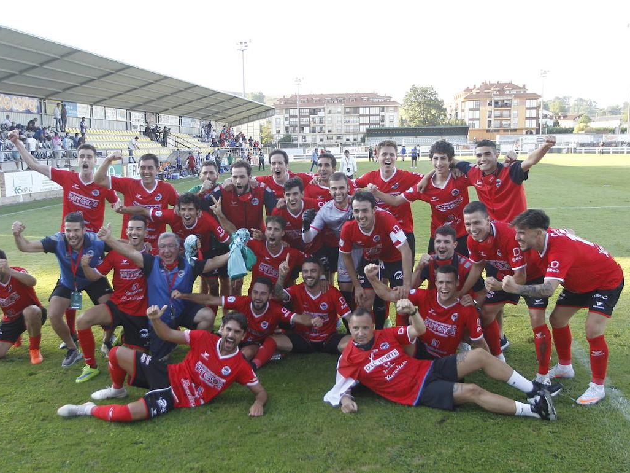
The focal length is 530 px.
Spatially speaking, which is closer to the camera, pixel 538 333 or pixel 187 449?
pixel 187 449

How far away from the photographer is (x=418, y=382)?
4.53 meters

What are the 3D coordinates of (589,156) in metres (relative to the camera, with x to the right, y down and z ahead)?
(25.33, -7.39, 49.38)

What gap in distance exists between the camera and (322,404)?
453 cm

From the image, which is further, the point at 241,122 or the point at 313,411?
the point at 241,122

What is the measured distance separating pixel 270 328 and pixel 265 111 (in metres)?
48.1

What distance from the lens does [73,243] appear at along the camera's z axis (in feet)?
18.0

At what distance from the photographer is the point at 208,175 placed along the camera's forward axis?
6819 millimetres

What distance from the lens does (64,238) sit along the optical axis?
18.2ft

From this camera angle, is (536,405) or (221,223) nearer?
(536,405)

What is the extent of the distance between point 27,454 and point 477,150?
529 centimetres

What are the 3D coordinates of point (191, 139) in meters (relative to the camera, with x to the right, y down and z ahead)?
(-10.71, -8.38, 45.22)

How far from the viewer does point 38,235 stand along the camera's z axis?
42.6 ft

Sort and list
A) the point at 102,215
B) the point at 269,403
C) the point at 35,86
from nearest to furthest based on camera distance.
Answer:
1. the point at 269,403
2. the point at 102,215
3. the point at 35,86

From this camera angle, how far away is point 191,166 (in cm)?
3331

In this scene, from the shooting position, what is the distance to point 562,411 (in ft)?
14.4

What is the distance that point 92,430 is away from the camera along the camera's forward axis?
4121 millimetres

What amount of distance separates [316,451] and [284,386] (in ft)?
3.87

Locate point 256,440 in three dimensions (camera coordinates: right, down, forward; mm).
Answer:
(-442, 1538, 3960)

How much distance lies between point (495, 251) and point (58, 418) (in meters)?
4.20

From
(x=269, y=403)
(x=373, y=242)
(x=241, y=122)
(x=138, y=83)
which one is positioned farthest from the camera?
(x=241, y=122)

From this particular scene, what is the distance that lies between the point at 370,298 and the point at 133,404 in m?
2.75

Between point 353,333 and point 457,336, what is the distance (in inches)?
40.5
